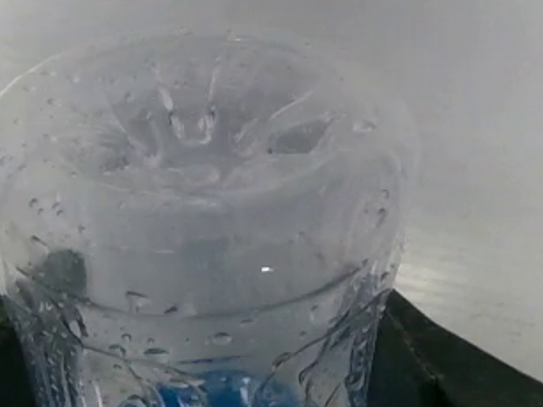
Of the spot at pixel (446,310) and the spot at pixel (48,335), the camera is farther from the spot at pixel (446,310).
Of the spot at pixel (390,370) and the spot at pixel (154,160), the camera is farther from the spot at pixel (154,160).
Of the spot at pixel (234,257) and the spot at pixel (453,179), the camera is farther from the spot at pixel (453,179).
The 3D distance between the spot at pixel (154,160) and the spot at pixel (453,179) comes to 0.115 meters.
